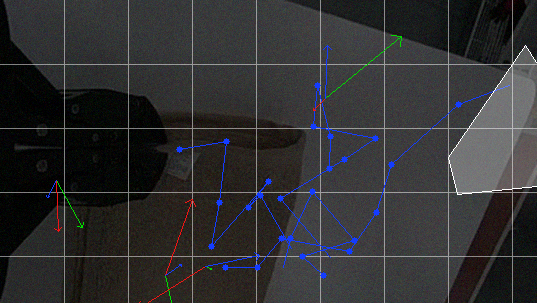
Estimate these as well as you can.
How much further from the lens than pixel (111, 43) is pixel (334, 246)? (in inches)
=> ~6.2 inches
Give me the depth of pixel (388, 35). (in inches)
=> ~10.6 inches
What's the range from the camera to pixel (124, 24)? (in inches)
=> ~7.1 inches
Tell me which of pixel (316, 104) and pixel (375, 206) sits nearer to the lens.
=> pixel (316, 104)
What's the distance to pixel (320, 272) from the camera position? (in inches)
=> ~13.5 inches
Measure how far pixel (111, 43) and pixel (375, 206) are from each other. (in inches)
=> ~11.8 inches
